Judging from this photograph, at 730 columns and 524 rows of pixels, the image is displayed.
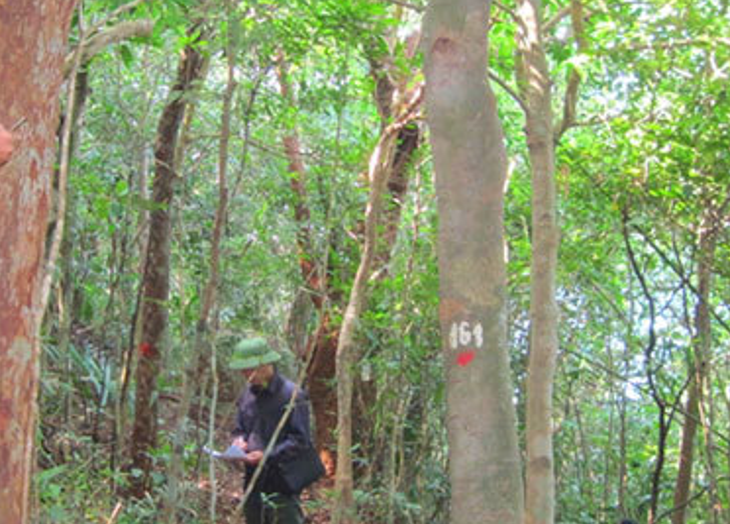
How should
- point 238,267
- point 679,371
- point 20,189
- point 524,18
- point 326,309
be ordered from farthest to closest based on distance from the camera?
point 679,371, point 238,267, point 326,309, point 524,18, point 20,189

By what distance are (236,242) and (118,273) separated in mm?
1986

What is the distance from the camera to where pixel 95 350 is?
943cm

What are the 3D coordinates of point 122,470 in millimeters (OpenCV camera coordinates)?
(-1621, 1389, 6914)

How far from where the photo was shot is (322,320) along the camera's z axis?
633 centimetres

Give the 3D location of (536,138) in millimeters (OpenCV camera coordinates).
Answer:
(810, -585, 4919)

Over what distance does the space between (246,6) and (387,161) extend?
1.18 meters

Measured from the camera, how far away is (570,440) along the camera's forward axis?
32.6 ft

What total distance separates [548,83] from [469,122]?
6.96 ft

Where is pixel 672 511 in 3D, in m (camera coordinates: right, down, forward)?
(1.86, 1.51, 6.45)

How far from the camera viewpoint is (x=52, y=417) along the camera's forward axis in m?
6.69

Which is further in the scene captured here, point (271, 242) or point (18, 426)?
point (271, 242)

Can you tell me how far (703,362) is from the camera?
608cm

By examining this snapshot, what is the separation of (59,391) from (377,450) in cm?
214

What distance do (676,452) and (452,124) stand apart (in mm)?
9733

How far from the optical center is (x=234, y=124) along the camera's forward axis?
9.24 metres

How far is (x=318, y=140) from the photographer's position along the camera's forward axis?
939 centimetres

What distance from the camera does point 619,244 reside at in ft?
26.6

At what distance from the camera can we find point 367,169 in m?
6.76

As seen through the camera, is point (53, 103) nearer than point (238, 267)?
Yes

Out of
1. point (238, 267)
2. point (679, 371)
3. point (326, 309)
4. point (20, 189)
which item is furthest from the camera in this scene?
point (679, 371)

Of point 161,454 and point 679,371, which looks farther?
point 679,371

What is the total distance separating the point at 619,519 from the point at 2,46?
680cm
